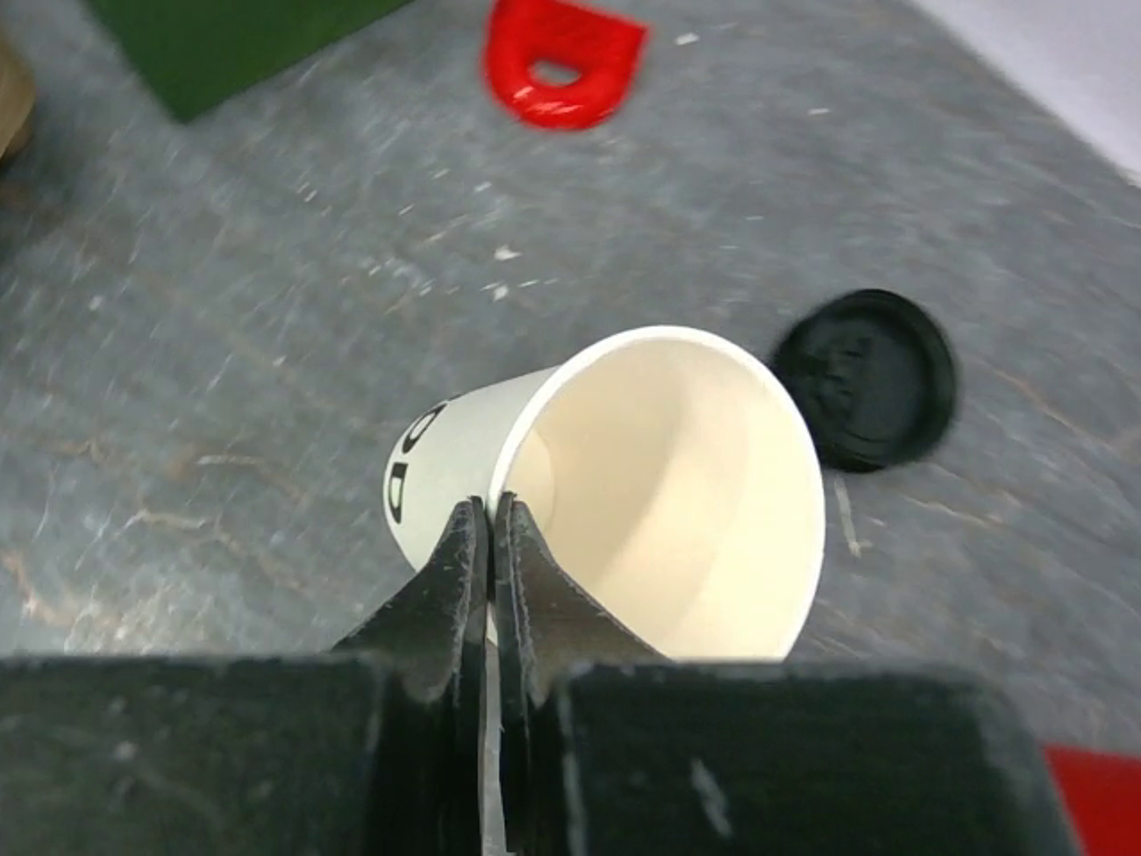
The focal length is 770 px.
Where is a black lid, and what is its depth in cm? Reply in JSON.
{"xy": [860, 364], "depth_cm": 40.4}
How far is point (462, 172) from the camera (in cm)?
46.2
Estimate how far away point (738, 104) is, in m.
0.494
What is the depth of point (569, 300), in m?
0.444
